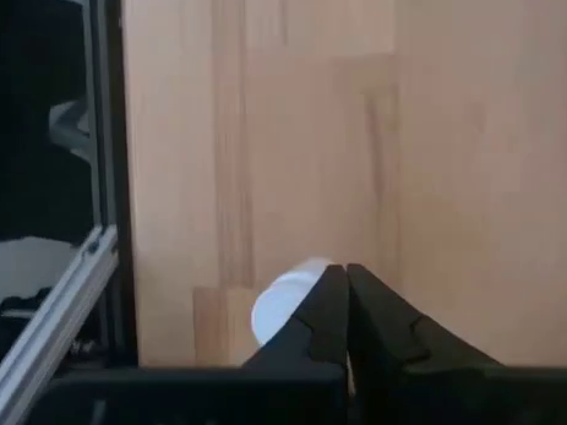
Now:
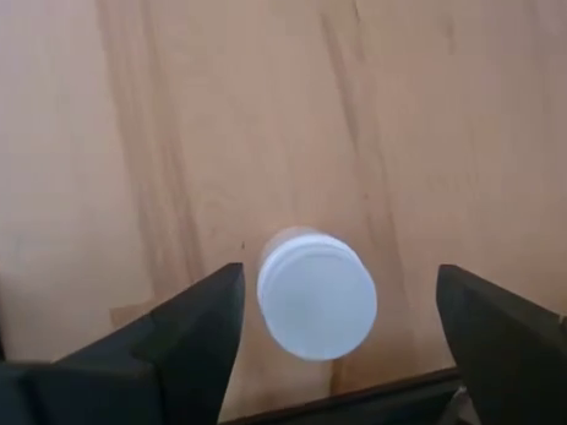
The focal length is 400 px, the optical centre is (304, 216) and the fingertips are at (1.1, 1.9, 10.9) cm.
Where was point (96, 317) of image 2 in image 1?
[185, 291]
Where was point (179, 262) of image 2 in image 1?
[238, 266]
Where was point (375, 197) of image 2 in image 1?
[387, 244]
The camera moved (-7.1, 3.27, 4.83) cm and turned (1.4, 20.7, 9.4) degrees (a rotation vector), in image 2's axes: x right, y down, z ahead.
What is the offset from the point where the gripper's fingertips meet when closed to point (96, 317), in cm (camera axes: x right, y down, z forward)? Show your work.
Match in image 1: (185, 291)
Lens distortion: small
Corrected for the turn = (185, 291) rotated by (-1.4, -20.7, -9.4) degrees = (18, 353)
Parallax in x = 18 - 96 = -78 px
Pixels from centre = 18 - 304 = -286 px
Depth = (focal length × move right - pixels from centre × move ahead) / parallax = (400 × (-7.1) - (-286) × 4.83) / (-78) = (-2840 - (-1381.38)) / (-78) = -1458.62 / (-78) = 18.7 cm
Right of the camera ≈ -9.9 cm
Down from the camera ≈ 4.8 cm
Offset = (right, down, depth) - fingertips = (-9.9, 4.8, 18.7) - (1.1, 1.9, 10.9) = (-11.0, 2.9, 7.8) cm
Between the fingers? no
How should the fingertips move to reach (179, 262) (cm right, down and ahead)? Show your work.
Match in image 1: (238, 266)
Lens distortion: small
Corrected for the turn = (238, 266) rotated by (-1.4, -20.7, -9.4) degrees = (85, 308)
Parallax in x = 85 - 179 = -94 px
Pixels from centre = 85 - 304 = -219 px
Depth = (focal length × move right - pixels from centre × move ahead) / parallax = (400 × (-7.1) - (-219) × 4.83) / (-94) = (-2840 - (-1057.77)) / (-94) = -1782.23 / (-94) = 19.0 cm
Right of the camera = (x - centre x) × depth / focal length = (179 - 304) × 19.0 / 400 = -5.9 cm
Down from the camera = (y - centre y) × depth / focal length = (262 - 216) × 19.0 / 400 = 2.2 cm
Offset = (right, down, depth) - fingertips = (-5.9, 2.2, 19.0) - (1.1, 1.9, 10.9) = (-7.0, 0.3, 8.1) cm
Between the fingers? no
